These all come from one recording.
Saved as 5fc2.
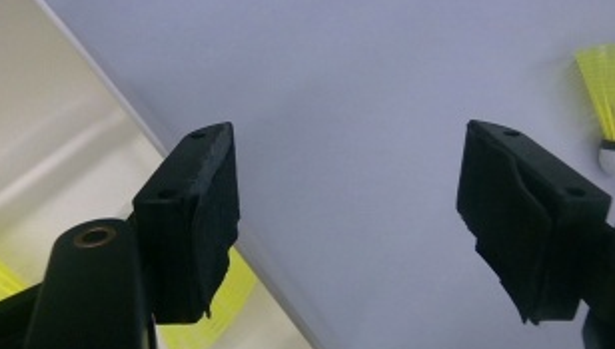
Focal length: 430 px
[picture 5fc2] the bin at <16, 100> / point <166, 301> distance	9.5 in.
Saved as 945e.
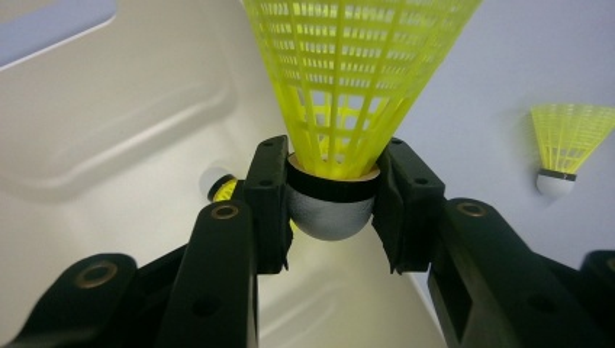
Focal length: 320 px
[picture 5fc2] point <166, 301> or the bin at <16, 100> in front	Point <166, 301>.
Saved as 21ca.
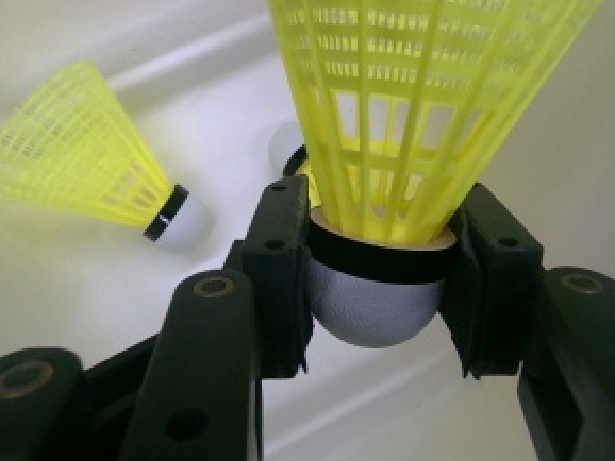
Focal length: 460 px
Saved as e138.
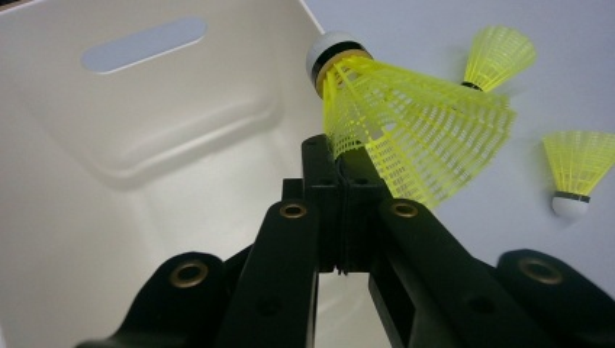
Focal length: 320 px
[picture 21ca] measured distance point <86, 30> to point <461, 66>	8.1 in.
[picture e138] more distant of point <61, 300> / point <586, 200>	Point <586, 200>.
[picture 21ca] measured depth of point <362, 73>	2.9 in.
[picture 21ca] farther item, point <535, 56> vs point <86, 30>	Point <86, 30>.
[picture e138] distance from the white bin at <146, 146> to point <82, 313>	5.8 in.
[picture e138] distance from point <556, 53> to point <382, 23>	8.5 in.
